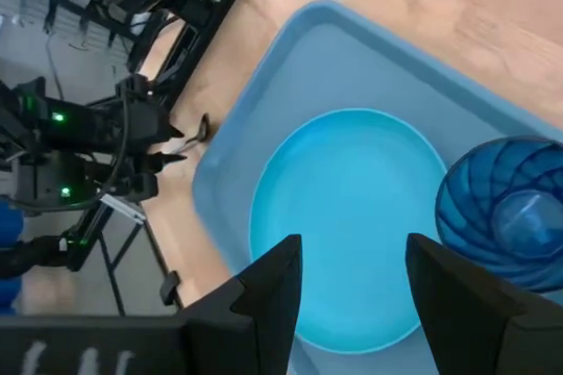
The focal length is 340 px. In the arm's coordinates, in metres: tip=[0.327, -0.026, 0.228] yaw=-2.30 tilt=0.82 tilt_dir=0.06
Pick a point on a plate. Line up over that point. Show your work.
Plate: pixel (355, 171)
Where the gripper would land: (483, 249)
Offset right in the image ~ -0.132 m
Offset up in the image ~ 0.086 m
Image right, in the arm's axes = (cos(yaw), sin(yaw)) = (cos(-2.30), sin(-2.30)) = (-0.666, -0.746)
Image up, in the arm's axes = (-sin(yaw), cos(yaw)) = (0.746, -0.666)
Move = offset right * image right + offset up * image up = -0.132 * (-0.666, -0.746) + 0.086 * (0.746, -0.666) = (0.152, 0.041) m
Goal = tip + move = (0.327, -0.026) + (0.152, 0.041) = (0.479, 0.015) m
Distance to move = sqrt(0.152**2 + 0.041**2) = 0.157 m
Lined up to begin with (within 0.02 m)? 0.157 >= 0.02, so no
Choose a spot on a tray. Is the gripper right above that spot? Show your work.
Tray: pixel (338, 64)
Where the gripper would land: (483, 249)
Offset right in the image ~ -0.157 m
Offset up in the image ~ 0.226 m
Image right, in the arm's axes = (cos(yaw), sin(yaw)) = (cos(-2.30), sin(-2.30)) = (-0.666, -0.746)
Image up, in the arm's axes = (-sin(yaw), cos(yaw)) = (0.746, -0.666)
Move = offset right * image right + offset up * image up = -0.157 * (-0.666, -0.746) + 0.226 * (0.746, -0.666) = (0.273, -0.033) m
Goal = tip + move = (0.327, -0.026) + (0.273, -0.033) = (0.600, -0.059) m
Distance to move = sqrt(0.273**2 + (-0.033)**2) = 0.275 m
Lined up (within 0.02 m)? 0.275 >= 0.02, so no
